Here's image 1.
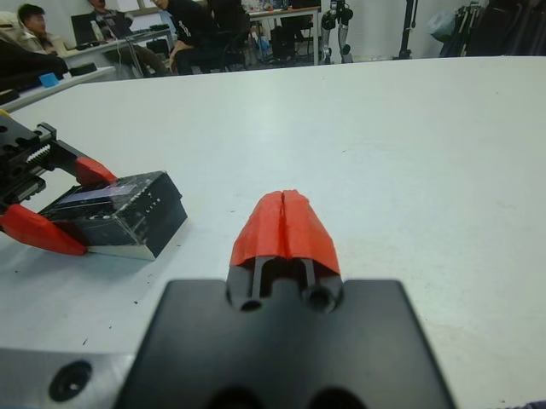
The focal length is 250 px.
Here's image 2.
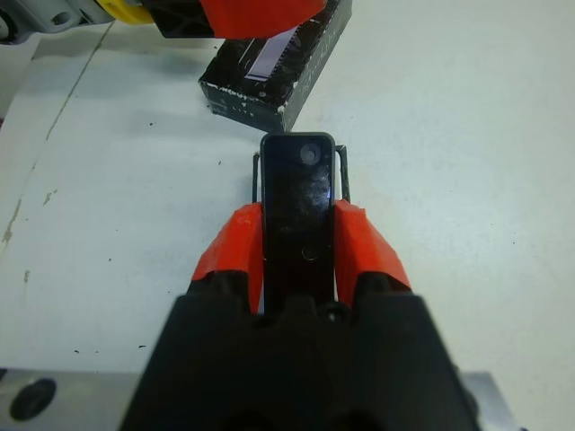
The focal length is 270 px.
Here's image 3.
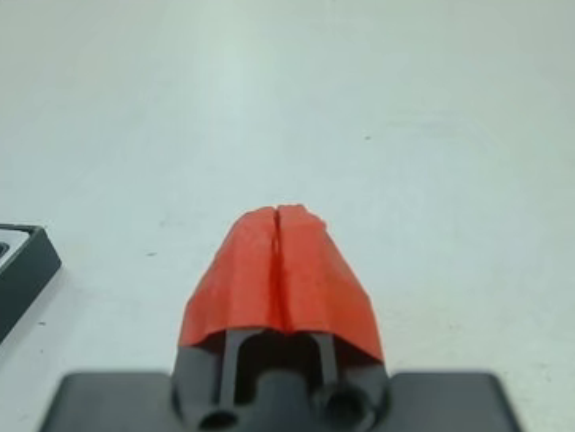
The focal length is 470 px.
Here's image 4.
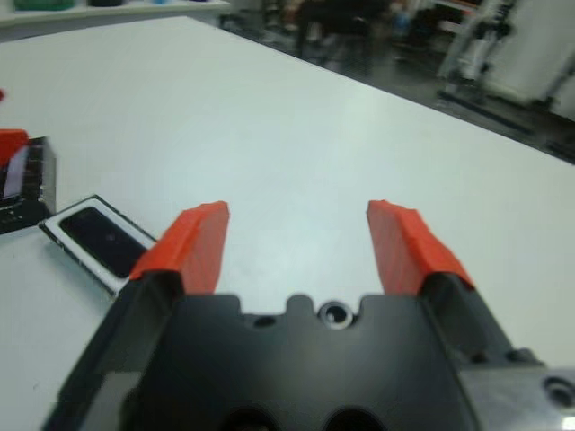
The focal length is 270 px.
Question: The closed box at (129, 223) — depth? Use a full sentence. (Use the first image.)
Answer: Looking through the camera, the closed box at (129, 223) is about 15.8 cm away.

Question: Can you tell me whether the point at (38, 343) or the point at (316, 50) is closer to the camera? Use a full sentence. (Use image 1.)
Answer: Between the point at (38, 343) and the point at (316, 50), the one closer to the camera is the point at (38, 343).

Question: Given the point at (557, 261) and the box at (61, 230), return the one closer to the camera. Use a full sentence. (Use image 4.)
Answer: Looking at the point at (557, 261) and the box at (61, 230), what sits nearer the lens is the box at (61, 230).

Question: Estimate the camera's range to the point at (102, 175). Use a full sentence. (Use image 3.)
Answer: The point at (102, 175) lies at roughly 25.9 cm from the camera.

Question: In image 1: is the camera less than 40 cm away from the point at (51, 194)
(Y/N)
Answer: Y

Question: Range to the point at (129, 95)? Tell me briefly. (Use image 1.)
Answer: The point at (129, 95) is at a depth of 57.0 cm.

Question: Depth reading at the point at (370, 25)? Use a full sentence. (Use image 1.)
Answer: The camera is separated from the point at (370, 25) by 247.9 cm.

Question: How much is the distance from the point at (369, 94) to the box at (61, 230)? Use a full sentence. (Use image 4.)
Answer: A straight line from the point at (369, 94) to the box at (61, 230) would be 52.5 cm long.

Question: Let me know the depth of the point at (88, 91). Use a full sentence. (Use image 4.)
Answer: From where the picture was taken, the point at (88, 91) is about 39.3 cm away.

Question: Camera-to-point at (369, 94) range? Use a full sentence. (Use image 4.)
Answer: Along the camera's viewing axis, the point at (369, 94) is 52.0 cm out.

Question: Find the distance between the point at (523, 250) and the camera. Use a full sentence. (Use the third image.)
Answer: The point at (523, 250) appears at a camera distance of 18.2 cm.

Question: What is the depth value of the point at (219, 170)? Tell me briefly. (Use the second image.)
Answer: The camera depth at the point at (219, 170) is 16.1 cm.

